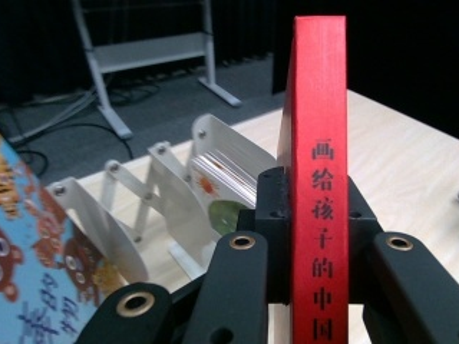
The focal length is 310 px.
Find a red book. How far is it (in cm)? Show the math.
Position in the image: (313, 149)
Endpoints: (290, 180), (346, 179)
Apparent size = sqrt((346 - 290)^2 + (180 - 179)^2) = 56 px
Physical size: about 1.3 cm
Distance from the camera = focal length * physical size / apparent size = 310 * 1.3 / 56 = 7.2 cm
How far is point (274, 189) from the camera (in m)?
0.097
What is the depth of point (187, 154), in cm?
58.1
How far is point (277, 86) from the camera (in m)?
1.905
